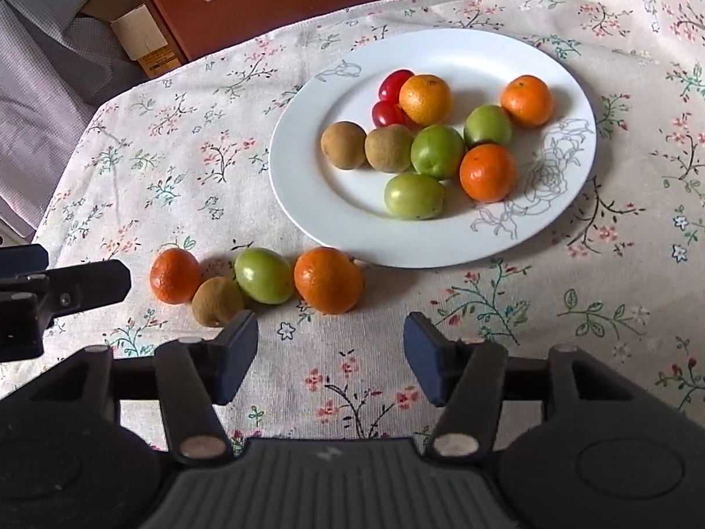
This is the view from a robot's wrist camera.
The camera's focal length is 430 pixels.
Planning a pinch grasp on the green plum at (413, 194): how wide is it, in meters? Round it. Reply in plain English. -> The width across the green plum at (413, 194) works out to 0.03 m.
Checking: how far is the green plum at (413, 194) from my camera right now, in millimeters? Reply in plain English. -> The green plum at (413, 194) sits 211 mm from the camera.
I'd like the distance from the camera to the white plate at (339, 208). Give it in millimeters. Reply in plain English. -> The camera sees the white plate at (339, 208) at a depth of 237 mm.
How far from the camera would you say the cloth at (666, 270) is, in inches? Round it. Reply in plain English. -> From the viewpoint of this photo, the cloth at (666, 270) is 6 in away.
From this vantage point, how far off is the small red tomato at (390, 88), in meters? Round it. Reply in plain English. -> From the viewpoint of this photo, the small red tomato at (390, 88) is 0.27 m away.
